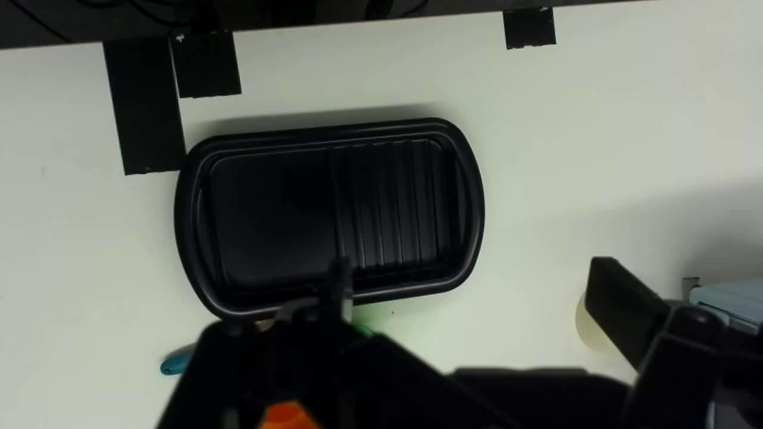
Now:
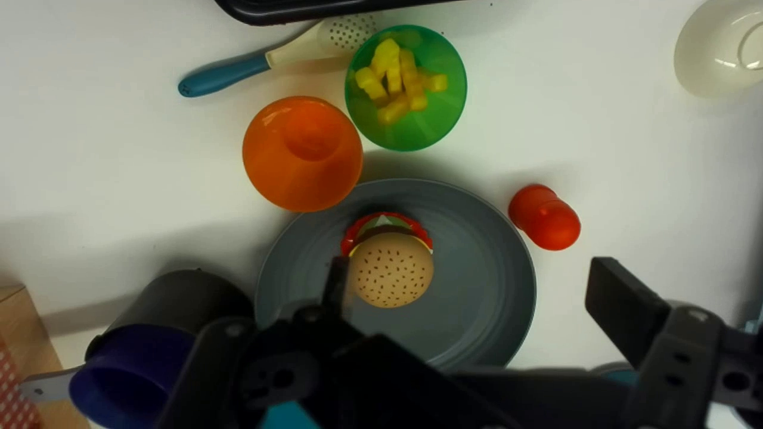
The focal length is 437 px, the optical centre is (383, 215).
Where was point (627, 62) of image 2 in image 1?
[540, 329]
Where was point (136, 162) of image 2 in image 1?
out of view
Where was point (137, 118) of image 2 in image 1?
[117, 394]
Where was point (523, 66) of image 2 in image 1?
[459, 335]
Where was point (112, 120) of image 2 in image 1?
[93, 397]
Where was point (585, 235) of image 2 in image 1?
out of view
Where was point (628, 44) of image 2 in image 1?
[539, 316]
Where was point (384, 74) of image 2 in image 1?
hidden
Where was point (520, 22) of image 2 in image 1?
[454, 303]
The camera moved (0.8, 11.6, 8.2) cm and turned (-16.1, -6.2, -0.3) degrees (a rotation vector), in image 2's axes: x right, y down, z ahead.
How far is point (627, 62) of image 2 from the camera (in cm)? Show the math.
Same point in image 1: (540, 329)
Lens distortion: small
With the camera's turn undone = (540, 329) rotated by (16.1, 6.2, 0.3) degrees = (589, 207)
Shift in y = 207 − 62 = 145 px
Pixels from centre = 207 − 215 = -8 px
Depth = (focal length × move down − pixels from centre × move ahead) ÷ shift = (437 × 11.6 − (-8) × 8.2) ÷ 145 = (5069.2 − (-65.6)) ÷ 145 = 5134.8 ÷ 145 = 35.4 cm
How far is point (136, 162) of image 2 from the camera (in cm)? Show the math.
Same point in image 1: out of view, so can't triangulate
Estimated depth ≈ 35.9 cm
